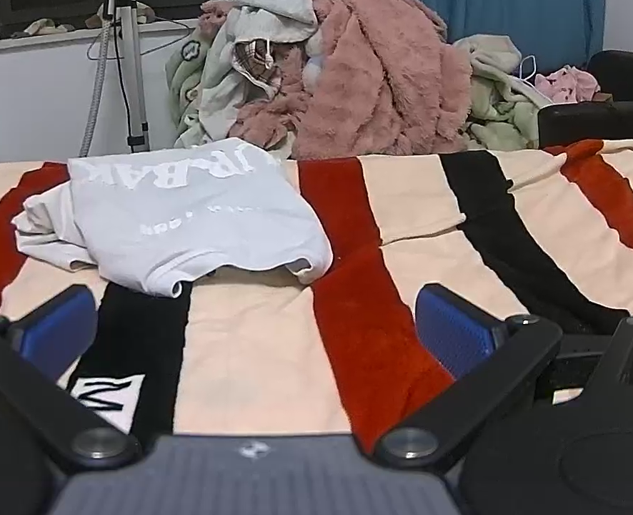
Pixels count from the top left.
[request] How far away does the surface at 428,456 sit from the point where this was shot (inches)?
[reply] Looks like 2.4 inches.
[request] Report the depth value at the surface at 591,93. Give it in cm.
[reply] The depth is 153.5 centimetres.
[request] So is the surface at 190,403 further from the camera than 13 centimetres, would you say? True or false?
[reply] true
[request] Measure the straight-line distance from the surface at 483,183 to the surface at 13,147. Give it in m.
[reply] Around 1.703 metres.
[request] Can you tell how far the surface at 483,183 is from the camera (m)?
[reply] 0.696 metres, roughly.
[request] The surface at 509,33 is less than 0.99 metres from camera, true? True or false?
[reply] false
